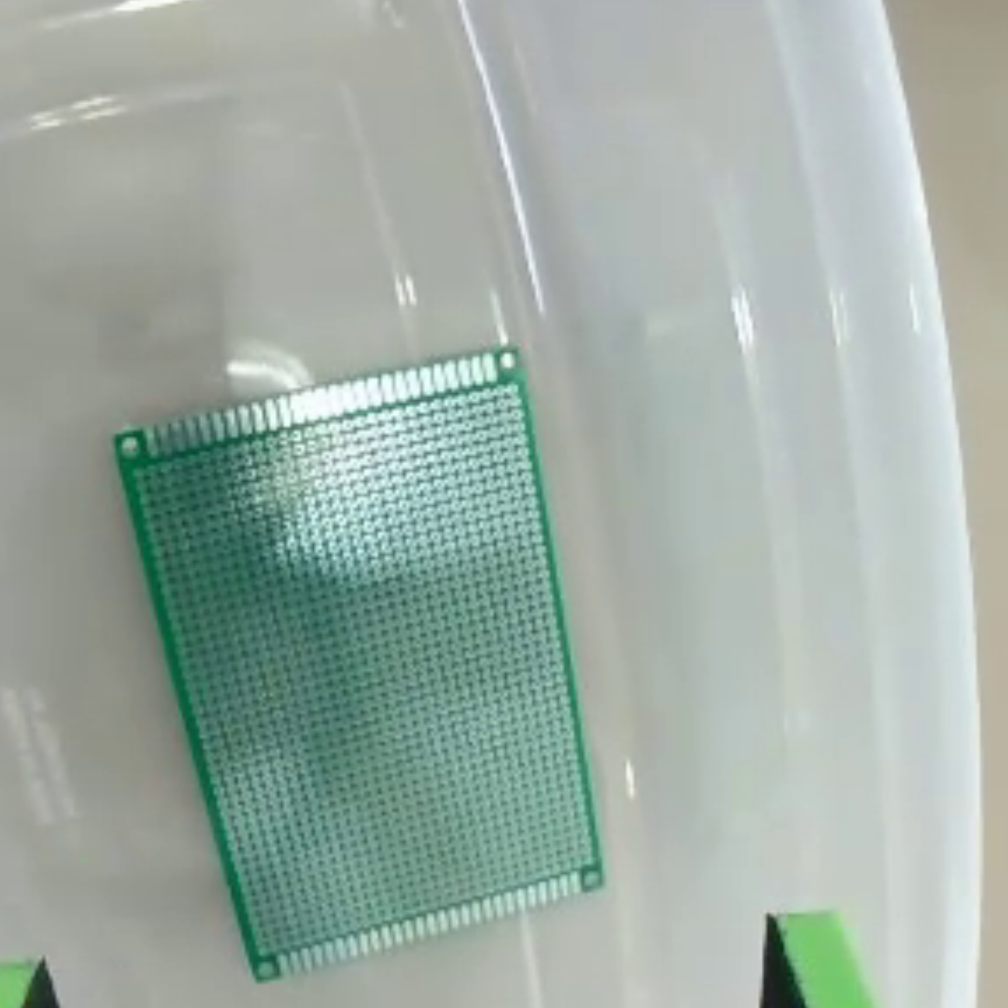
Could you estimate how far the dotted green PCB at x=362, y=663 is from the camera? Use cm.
Looks like 25.4 centimetres.
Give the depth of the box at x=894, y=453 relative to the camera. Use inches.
6.3 inches from the camera.
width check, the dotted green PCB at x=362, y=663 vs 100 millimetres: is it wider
no
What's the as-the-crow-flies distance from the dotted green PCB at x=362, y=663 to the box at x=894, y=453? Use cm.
12.2 centimetres
